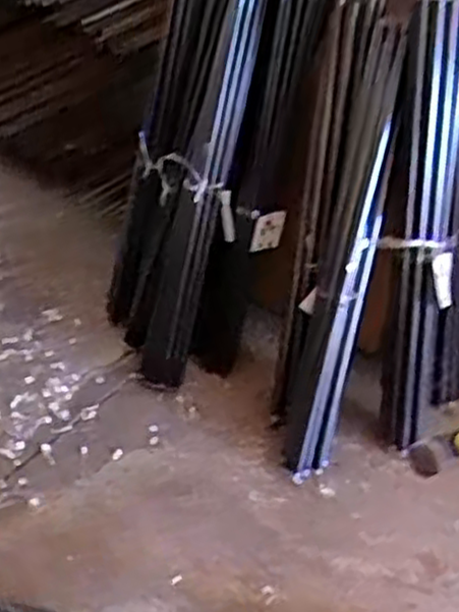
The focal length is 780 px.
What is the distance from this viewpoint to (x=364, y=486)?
5.143 ft

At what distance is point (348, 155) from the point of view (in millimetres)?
1525

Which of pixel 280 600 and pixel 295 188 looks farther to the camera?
pixel 295 188

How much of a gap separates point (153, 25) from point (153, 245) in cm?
68.3

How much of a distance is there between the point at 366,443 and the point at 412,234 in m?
0.439

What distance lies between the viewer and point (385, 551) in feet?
4.726

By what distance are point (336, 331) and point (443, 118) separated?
16.47 inches

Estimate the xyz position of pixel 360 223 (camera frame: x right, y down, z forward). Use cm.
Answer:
(24.1, -14.7, 151.1)

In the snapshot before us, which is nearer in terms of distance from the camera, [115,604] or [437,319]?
[115,604]

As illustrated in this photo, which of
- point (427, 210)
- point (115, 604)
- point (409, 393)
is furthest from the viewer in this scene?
point (409, 393)

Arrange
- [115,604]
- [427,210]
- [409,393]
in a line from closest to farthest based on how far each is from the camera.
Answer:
1. [115,604]
2. [427,210]
3. [409,393]

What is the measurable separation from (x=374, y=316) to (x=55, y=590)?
807 mm

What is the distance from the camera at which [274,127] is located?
164.5cm

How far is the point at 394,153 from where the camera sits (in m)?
1.483

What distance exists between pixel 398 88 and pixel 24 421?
100.4 cm

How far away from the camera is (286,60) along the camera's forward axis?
1604 mm

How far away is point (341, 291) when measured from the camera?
5.050 ft

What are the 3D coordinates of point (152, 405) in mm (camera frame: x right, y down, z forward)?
(-172, 223, 1721)

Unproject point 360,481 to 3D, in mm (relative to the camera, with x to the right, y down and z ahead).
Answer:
(268, 357, 1579)

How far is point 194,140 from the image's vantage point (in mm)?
1708

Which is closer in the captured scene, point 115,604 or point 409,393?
point 115,604

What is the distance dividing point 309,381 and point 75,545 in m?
0.574

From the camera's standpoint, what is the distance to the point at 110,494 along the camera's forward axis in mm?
1552
